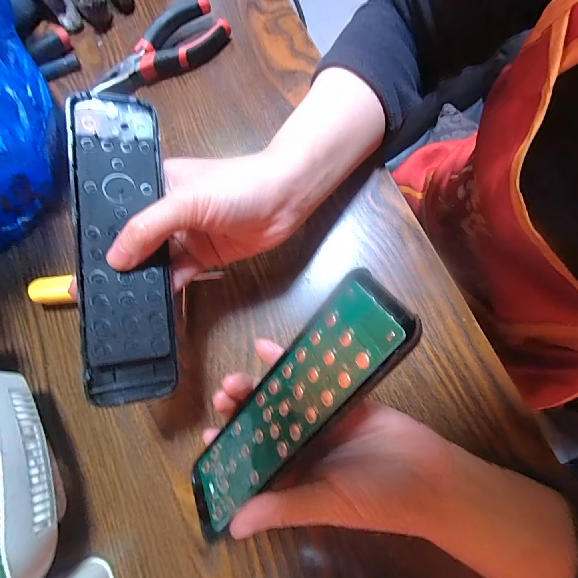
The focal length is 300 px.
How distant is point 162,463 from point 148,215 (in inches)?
7.08

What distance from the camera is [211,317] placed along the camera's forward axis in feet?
0.78

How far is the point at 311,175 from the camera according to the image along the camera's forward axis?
182 millimetres

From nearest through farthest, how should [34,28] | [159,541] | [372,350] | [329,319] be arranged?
[372,350] → [329,319] → [159,541] → [34,28]

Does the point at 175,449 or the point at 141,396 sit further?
the point at 175,449

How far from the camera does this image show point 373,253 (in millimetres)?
246

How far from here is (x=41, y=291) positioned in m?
0.24

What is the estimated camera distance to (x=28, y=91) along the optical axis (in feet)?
0.84

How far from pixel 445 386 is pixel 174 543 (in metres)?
0.22

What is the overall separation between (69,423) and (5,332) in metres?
0.10

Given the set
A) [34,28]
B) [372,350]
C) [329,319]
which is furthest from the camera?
[34,28]

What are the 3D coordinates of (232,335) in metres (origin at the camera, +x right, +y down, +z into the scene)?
(-0.044, 0.037, 0.238)

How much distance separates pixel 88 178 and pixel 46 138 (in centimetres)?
15.5

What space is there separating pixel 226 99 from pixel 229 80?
0.073ft

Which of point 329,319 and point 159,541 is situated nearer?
point 329,319

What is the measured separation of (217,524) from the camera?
0.524 ft

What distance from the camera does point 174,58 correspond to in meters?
0.29

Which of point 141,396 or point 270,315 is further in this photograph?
point 270,315

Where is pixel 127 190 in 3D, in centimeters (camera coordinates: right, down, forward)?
(-8.8, -5.4, 16.4)

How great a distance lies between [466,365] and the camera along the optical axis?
0.729ft

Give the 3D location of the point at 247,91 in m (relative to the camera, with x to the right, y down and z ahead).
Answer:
(-0.041, -0.194, 0.295)

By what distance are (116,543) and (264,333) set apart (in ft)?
0.58

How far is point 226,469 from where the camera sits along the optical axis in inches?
6.59
